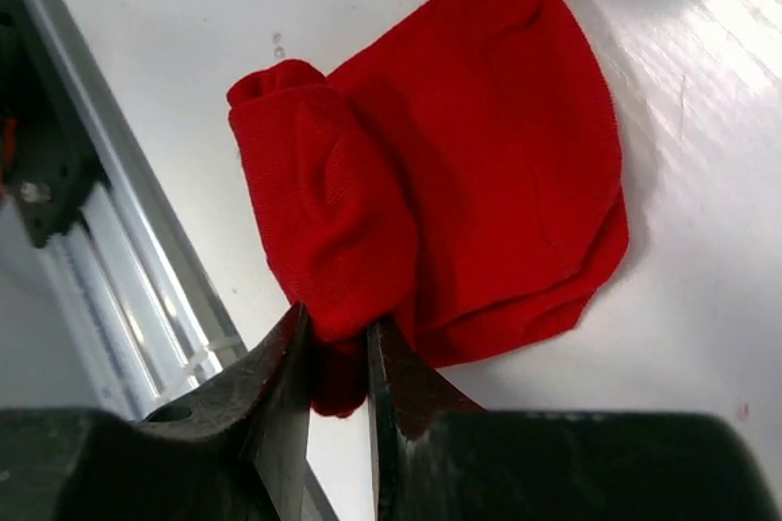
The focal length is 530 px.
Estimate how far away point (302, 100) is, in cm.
12.6
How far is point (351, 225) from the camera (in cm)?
12.0
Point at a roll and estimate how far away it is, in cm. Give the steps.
Position in the image: (322, 232)
Edges: (264, 247), (613, 116)
Apparent span = sqrt((613 - 264)^2 + (247 - 116)^2) = 373 px
Actual span ≈ 8.4 cm
Depth = focal length * actual span / apparent span = 530 * 8.4 / 373 = 11.9 cm
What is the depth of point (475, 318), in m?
0.133
